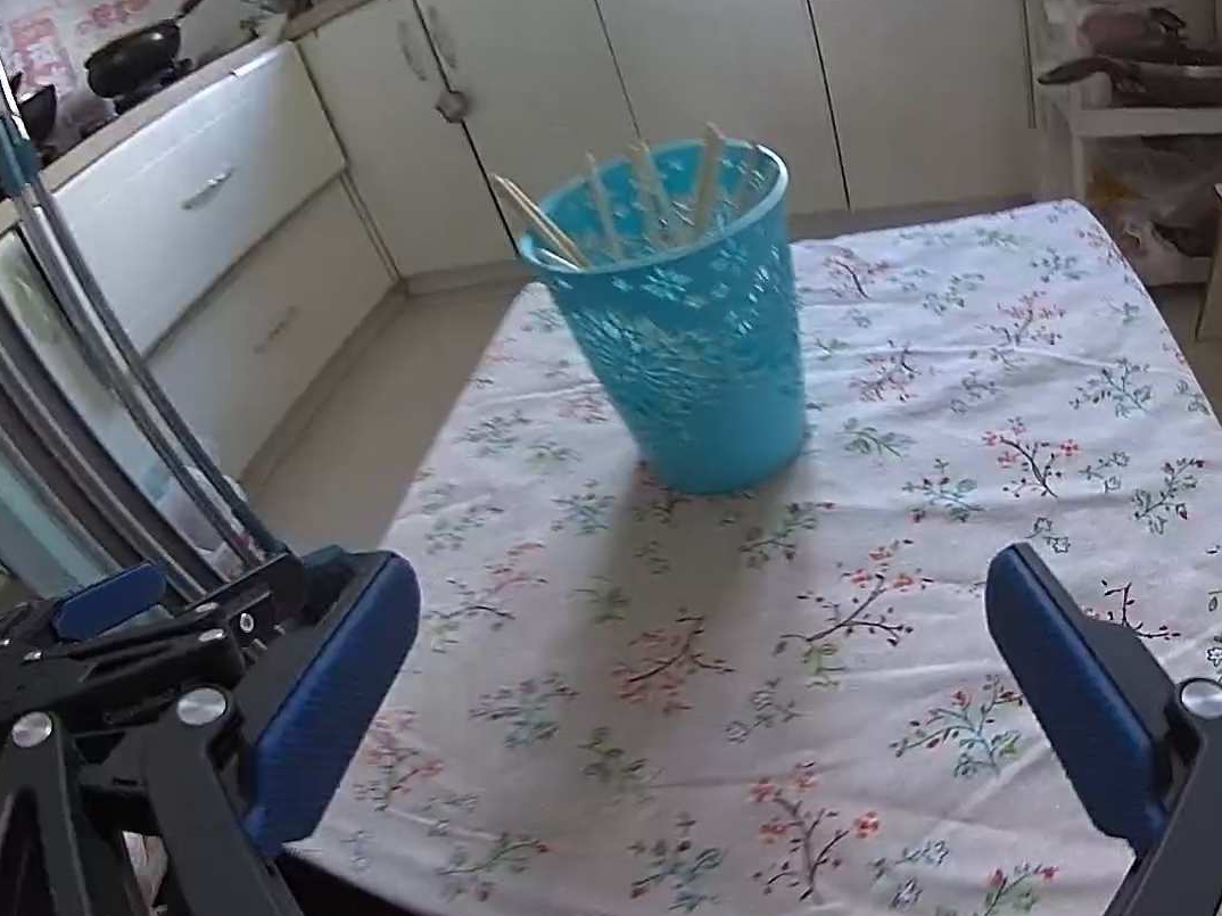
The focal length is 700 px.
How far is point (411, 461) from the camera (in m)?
1.188
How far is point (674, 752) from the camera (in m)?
0.265
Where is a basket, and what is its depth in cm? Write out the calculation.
Location: (688, 337)
Opposite edges: (571, 329), (796, 312)
Size in the image = √((796 − 571)² + (329 − 312)²) = 226 px
Real size ≈ 10.8 cm
Distance = focal length × real size / size in the image = 700 × 10.8 / 226 = 33.5 cm
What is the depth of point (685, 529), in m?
0.368
